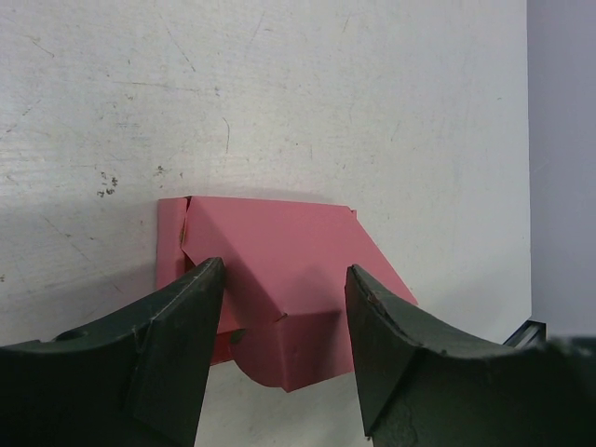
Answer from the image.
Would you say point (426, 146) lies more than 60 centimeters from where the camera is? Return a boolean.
false
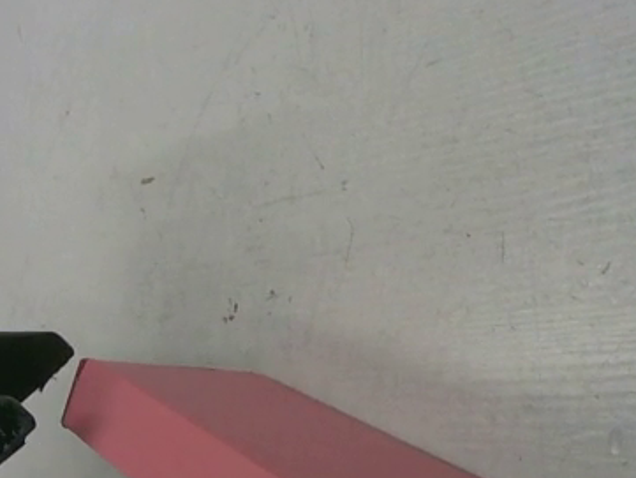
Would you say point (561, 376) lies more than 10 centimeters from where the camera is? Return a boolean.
true
